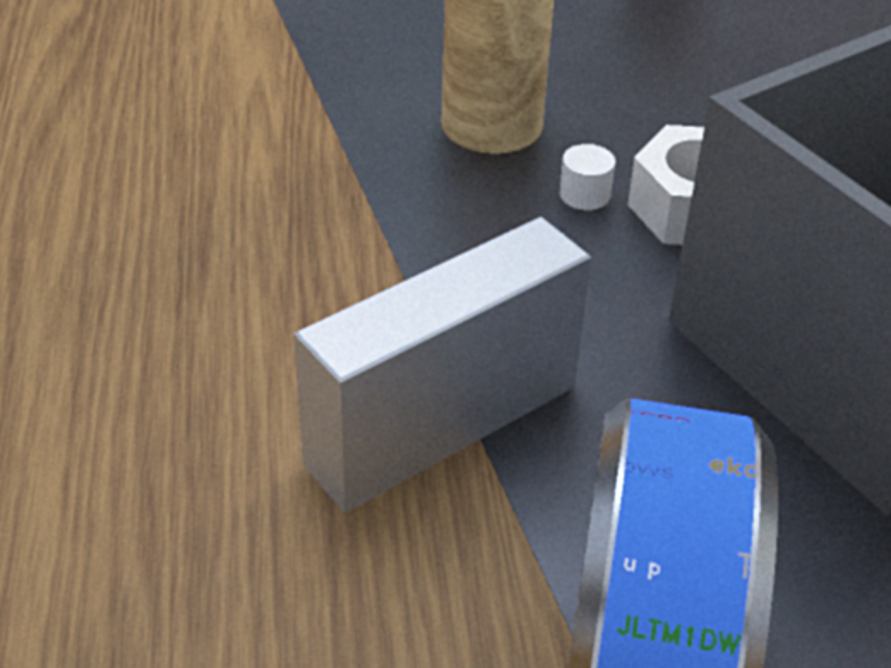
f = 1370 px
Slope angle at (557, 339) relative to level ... 90 deg
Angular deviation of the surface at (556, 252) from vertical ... 90 deg
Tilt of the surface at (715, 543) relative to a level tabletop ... 21 deg
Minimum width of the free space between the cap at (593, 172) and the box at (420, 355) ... 7.0 centimetres
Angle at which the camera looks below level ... 44 deg
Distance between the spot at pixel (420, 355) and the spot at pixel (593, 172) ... 13.5 centimetres
